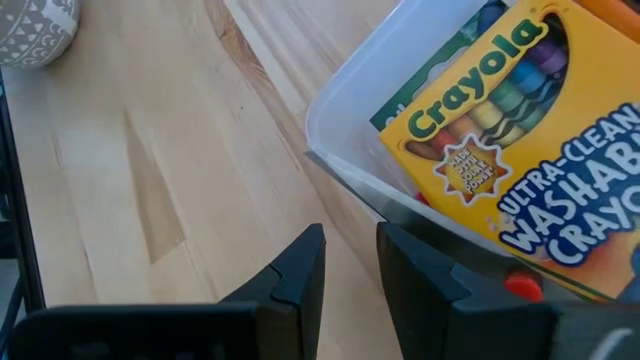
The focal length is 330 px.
1. How should the TCP move, along its own three axes, to reach the yellow-green crayon pack @ column 512, row 141, in centimeters? Answer in JSON. Count right and down and forward as positive.
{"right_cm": 4.1, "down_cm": -3.5, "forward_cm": -0.8}
